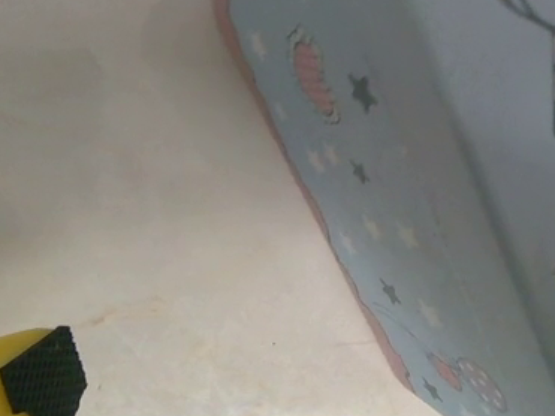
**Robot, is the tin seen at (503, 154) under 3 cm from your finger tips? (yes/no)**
no

